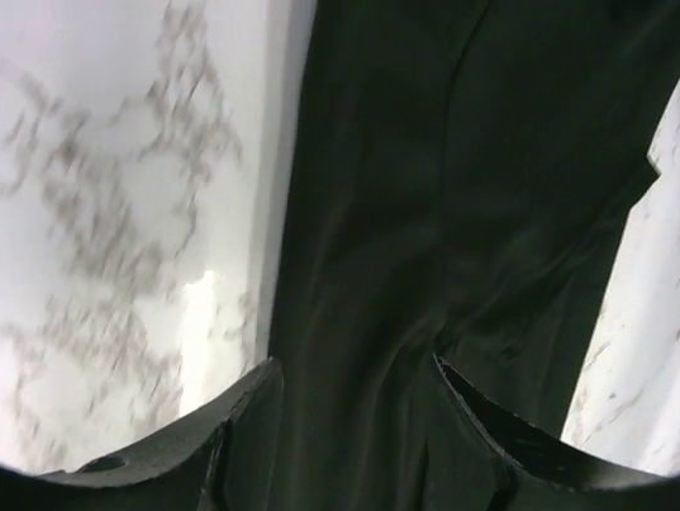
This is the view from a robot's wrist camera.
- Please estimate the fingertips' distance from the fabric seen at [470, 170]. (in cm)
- around 10.9 cm
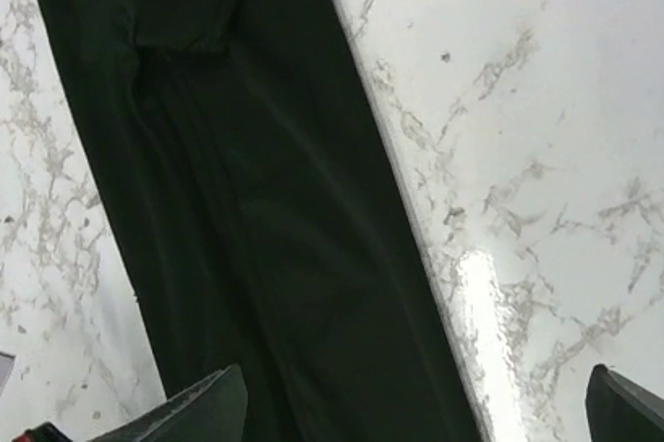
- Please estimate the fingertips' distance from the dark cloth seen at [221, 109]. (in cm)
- around 30.2 cm
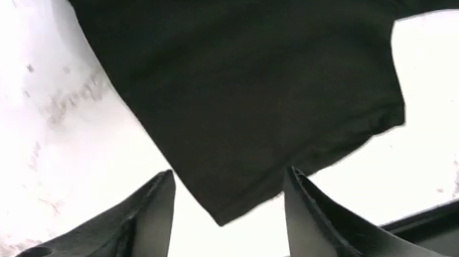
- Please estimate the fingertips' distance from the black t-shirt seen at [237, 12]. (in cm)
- around 8.8 cm
